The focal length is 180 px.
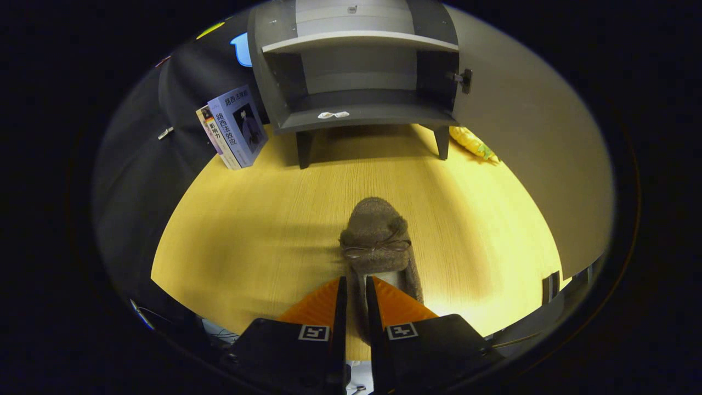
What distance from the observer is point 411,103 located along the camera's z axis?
14.2cm

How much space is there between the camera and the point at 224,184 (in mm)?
164

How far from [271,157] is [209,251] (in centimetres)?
13.6

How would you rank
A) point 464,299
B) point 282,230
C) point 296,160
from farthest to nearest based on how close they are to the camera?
point 296,160
point 282,230
point 464,299

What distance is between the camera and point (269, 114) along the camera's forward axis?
0.354 feet

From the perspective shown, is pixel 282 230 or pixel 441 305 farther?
pixel 282 230

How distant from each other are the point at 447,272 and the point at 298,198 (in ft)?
0.431

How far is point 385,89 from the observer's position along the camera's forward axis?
0.188 m

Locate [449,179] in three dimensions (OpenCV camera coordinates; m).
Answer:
(0.087, -0.027, 0.149)

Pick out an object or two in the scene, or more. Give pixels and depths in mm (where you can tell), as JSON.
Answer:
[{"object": "wooden table", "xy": [247, 230], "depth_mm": 127}, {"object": "open shoe cabinet", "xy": [357, 82], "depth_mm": 187}, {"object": "fuzzy brown slipper", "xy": [378, 242]}]

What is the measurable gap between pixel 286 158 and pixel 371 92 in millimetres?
136

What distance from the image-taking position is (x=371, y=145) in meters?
0.185

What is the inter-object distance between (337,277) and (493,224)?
0.436 feet

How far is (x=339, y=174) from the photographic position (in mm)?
159

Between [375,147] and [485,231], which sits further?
[375,147]

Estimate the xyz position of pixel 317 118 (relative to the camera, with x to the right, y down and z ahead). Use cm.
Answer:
(-3.0, -7.8, 12.4)

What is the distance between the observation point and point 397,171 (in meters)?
0.157

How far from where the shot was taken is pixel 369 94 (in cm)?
17.1
